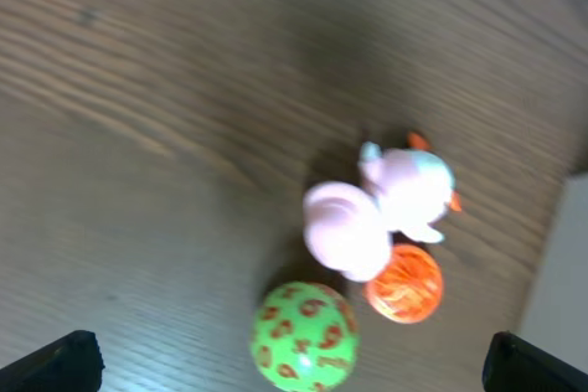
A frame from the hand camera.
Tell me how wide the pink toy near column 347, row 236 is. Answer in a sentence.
The estimated width of the pink toy near column 347, row 236 is 51 mm.
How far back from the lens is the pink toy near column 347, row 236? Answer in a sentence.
The camera sees the pink toy near column 347, row 236 at a depth of 244 mm.
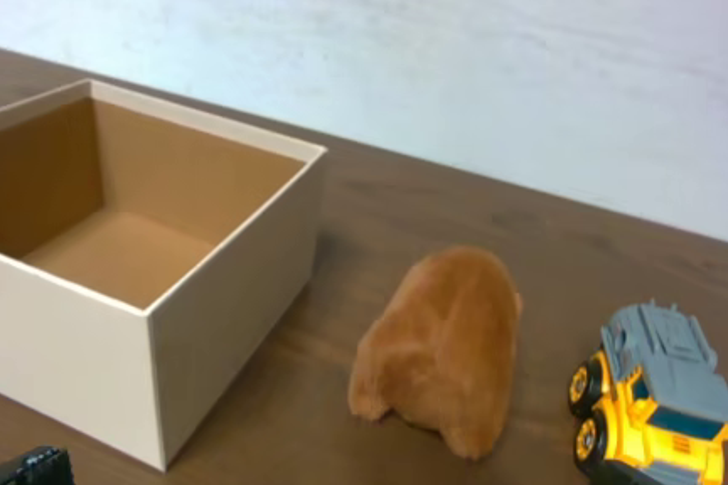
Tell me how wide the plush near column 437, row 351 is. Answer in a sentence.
The estimated width of the plush near column 437, row 351 is 74 mm.
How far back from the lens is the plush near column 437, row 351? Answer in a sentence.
The camera sees the plush near column 437, row 351 at a depth of 258 mm.
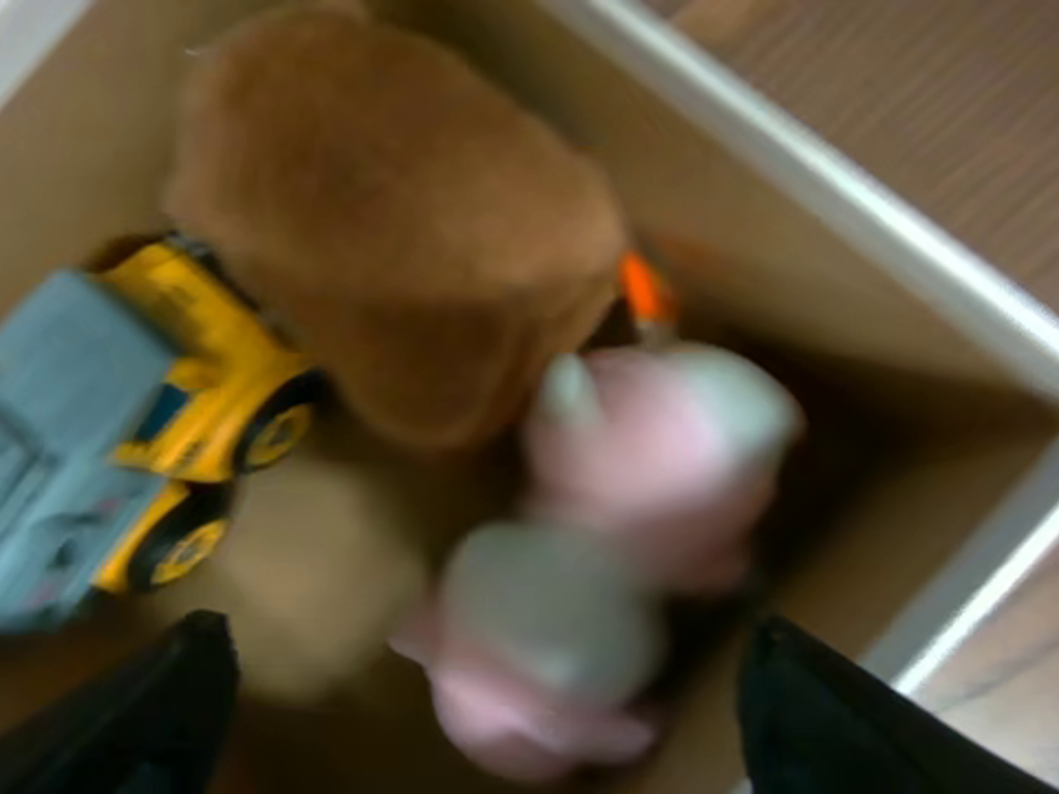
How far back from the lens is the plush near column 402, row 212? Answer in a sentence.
The camera sees the plush near column 402, row 212 at a depth of 138 mm.
